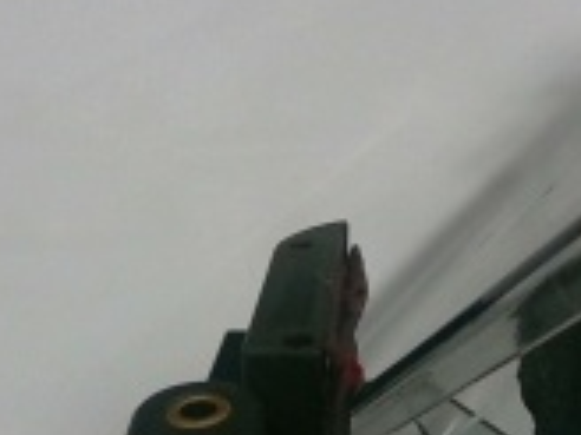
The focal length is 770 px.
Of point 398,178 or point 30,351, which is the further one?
point 398,178

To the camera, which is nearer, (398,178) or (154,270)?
(154,270)

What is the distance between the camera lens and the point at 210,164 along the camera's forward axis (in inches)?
11.01

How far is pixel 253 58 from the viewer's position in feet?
1.07

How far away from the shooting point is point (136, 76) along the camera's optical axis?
311 mm

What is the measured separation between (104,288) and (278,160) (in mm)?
80

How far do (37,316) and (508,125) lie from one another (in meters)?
0.19

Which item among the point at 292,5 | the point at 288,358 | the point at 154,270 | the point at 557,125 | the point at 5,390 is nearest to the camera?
the point at 288,358

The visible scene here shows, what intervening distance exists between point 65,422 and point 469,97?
202 millimetres

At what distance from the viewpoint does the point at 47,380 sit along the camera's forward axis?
0.713 feet

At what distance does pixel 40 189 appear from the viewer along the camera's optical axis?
267 millimetres

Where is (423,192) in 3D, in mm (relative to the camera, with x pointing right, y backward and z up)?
(49, -277, 9)

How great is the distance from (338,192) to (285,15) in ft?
0.36

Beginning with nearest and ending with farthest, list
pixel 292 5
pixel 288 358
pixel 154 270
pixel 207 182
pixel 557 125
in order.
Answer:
pixel 288 358 → pixel 154 270 → pixel 207 182 → pixel 557 125 → pixel 292 5

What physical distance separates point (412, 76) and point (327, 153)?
6.4 centimetres

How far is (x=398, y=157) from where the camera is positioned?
0.29 meters

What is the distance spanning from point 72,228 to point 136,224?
0.065 ft

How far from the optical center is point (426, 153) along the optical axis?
291 millimetres

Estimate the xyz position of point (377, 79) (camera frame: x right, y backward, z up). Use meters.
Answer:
(0.037, -0.321, 0.057)

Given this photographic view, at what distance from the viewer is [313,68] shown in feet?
1.06

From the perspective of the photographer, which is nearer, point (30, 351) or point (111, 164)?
point (30, 351)

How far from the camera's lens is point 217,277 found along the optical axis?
0.803 ft

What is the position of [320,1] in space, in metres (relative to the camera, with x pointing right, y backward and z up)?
(0.015, -0.358, 0.098)
